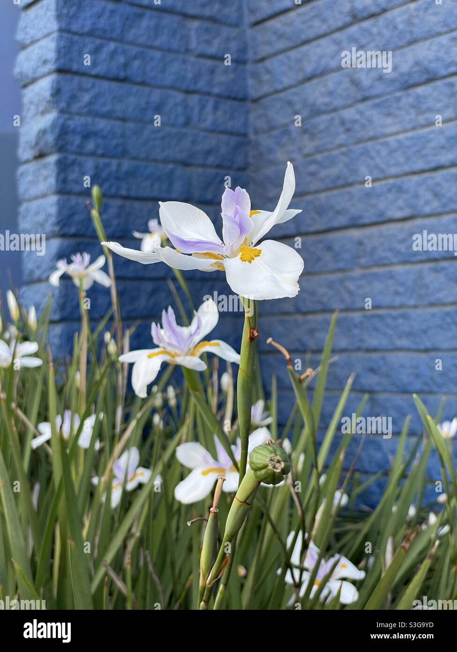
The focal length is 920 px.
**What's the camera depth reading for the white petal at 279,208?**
Maybe 14.0 inches.

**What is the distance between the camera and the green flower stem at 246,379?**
It's roughly 13.7 inches from the lens.

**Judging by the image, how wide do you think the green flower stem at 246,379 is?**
Approximately 0.2 inches.

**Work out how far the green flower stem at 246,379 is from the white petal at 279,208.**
Best guess: 2.6 inches.

